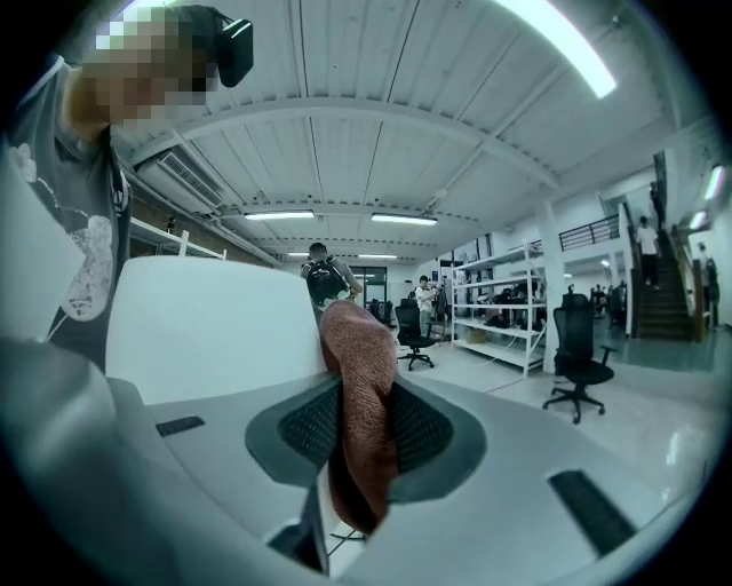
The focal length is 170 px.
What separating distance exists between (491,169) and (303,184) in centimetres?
283.0

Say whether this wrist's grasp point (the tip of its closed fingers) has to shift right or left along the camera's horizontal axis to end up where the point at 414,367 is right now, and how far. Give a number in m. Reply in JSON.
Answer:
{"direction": "right", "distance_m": 0.808}

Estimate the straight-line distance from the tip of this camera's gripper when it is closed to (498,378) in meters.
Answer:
2.854

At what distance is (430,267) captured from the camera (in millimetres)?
5302

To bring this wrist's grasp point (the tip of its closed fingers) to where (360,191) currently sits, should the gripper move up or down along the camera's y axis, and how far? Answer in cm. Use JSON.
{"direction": "up", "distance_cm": 170.7}

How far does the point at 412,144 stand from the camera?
1.642 m

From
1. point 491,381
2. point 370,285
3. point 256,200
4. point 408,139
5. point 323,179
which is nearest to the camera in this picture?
point 408,139

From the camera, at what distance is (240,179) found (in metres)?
2.083

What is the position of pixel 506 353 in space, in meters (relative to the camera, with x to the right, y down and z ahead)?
(2.388, 1.075, 2.394)

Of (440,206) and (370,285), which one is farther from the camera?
(370,285)

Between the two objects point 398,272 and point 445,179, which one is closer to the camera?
point 445,179

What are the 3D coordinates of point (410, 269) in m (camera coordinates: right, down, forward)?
(1.365, -0.661, 5.332)

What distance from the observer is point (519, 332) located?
2.013m

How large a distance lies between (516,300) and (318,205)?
149.57 inches

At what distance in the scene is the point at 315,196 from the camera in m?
2.771

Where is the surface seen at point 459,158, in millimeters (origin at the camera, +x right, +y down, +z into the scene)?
(1191, -1702, 1749)

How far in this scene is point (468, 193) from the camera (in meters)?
2.473

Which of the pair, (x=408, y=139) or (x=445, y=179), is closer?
(x=408, y=139)

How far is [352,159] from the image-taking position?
193.4cm

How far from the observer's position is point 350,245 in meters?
4.985

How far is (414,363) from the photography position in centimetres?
292.2

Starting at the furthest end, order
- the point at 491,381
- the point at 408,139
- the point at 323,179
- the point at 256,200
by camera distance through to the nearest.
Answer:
1. the point at 256,200
2. the point at 323,179
3. the point at 491,381
4. the point at 408,139

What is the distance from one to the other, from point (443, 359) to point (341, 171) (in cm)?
360.1

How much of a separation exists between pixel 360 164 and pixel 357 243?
299.8 cm

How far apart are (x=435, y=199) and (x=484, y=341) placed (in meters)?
2.987

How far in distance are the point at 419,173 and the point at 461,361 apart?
10.488ft

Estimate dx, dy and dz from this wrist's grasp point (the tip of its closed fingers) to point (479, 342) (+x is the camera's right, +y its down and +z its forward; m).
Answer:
(2.381, 1.048, 3.066)
